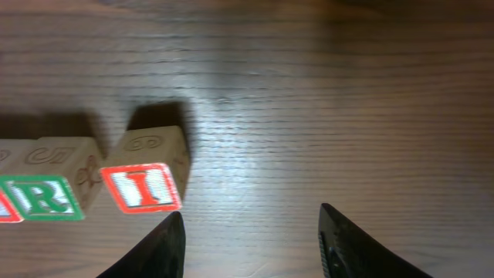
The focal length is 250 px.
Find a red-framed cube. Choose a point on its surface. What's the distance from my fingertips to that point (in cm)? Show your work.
Where the fingertips would meet: at (243, 229), depth ≈ 9.5 cm
Red-framed cube: at (141, 186), depth ≈ 11.0 cm
Ahead = object depth - fingertip depth = 11.0 - 9.5 = 1.5 cm
Right of the fingertips ≈ -4.5 cm
Down from the fingertips ≈ -1.3 cm
Total distance = √(ahead² + right² + down²) = √(1.5² + (-4.5)² + (-1.3)²) = 4.9 cm
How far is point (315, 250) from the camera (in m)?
0.191
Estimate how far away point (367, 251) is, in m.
0.061
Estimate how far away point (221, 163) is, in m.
0.143
